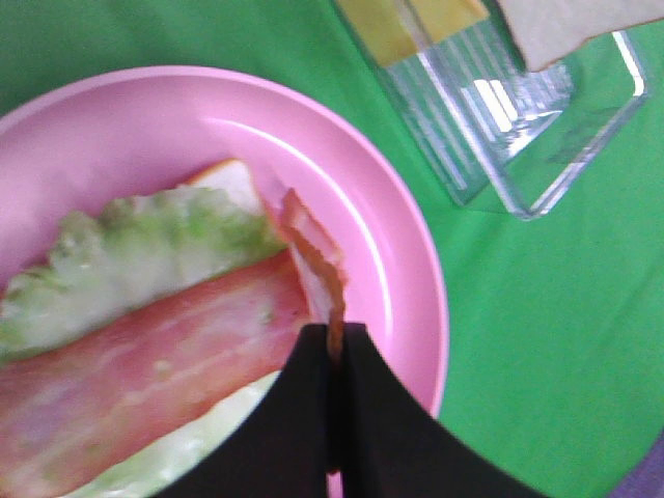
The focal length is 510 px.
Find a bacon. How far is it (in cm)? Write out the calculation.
Pixel: (88, 402)
Endpoints: (121, 318), (169, 431)
Size in the image = sqrt((169 - 121)^2 + (431 - 318)^2) = 123 px
True size ≈ 4.4 cm
Depth = focal length * true size / size in the image = 510 * 4.4 / 123 = 18.2 cm
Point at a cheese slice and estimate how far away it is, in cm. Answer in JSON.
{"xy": [550, 28], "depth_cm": 28.7}
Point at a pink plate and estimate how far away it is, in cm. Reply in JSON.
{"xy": [130, 132], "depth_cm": 19.3}
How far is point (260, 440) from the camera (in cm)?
7.2
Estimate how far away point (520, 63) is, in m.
0.315
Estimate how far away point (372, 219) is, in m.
0.242
